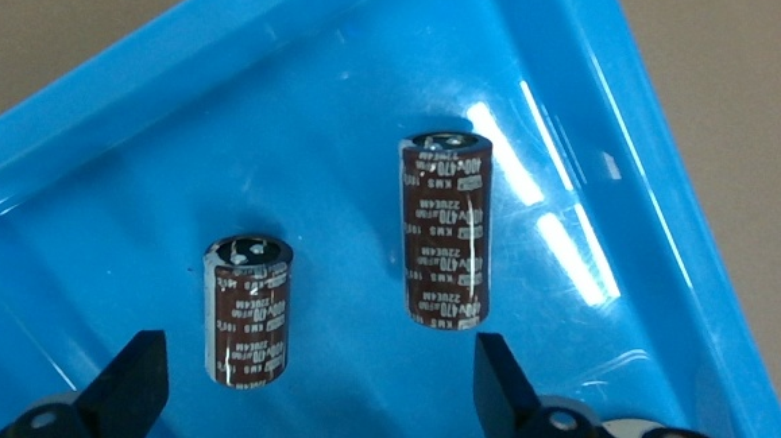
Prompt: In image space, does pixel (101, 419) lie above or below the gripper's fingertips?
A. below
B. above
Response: A

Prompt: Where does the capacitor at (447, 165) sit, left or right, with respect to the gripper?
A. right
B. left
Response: A

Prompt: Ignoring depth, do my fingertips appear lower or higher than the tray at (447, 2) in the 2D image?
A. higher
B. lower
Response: B

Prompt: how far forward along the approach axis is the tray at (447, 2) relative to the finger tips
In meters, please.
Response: 0.014 m

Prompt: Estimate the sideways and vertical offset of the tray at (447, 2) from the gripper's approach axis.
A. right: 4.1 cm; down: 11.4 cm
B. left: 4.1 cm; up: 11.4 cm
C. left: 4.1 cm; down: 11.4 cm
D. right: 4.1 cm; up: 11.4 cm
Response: D

